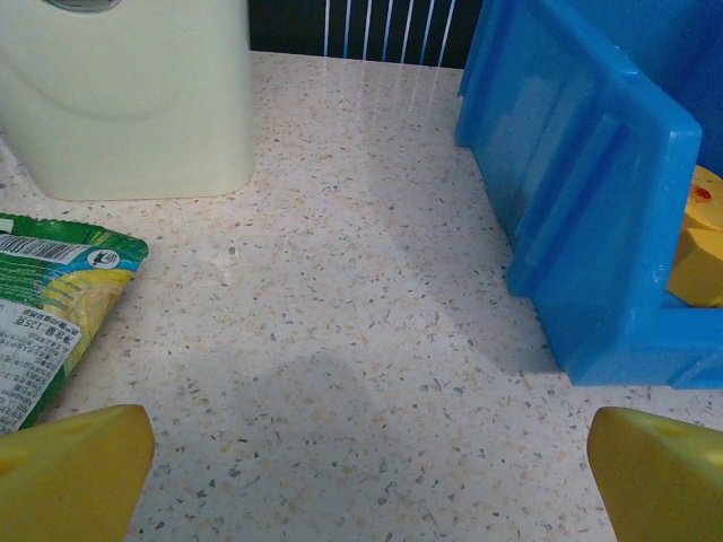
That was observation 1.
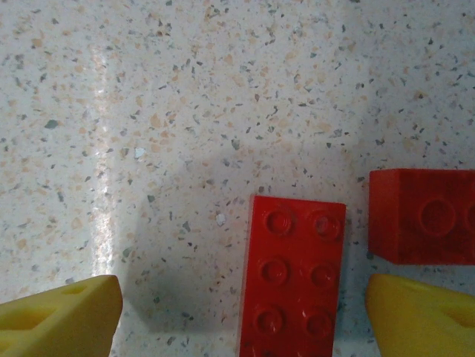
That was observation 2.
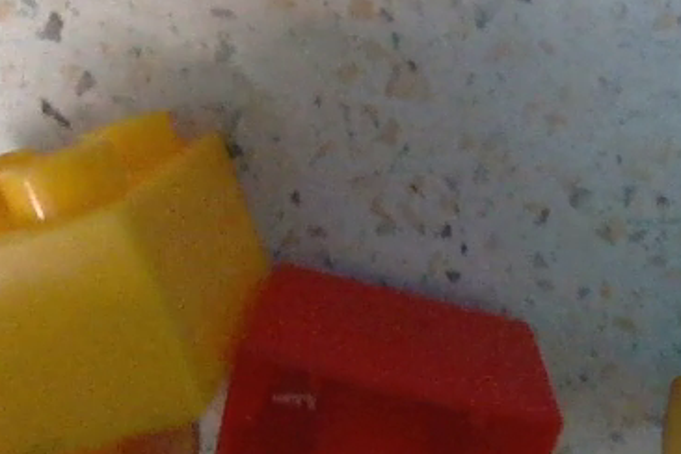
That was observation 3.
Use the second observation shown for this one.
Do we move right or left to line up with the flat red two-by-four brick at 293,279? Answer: Right.
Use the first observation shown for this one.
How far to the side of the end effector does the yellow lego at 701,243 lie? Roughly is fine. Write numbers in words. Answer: Right one hundred sixty-one millimetres.
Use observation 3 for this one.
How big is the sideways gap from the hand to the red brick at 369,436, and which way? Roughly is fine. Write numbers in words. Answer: Left six millimetres.
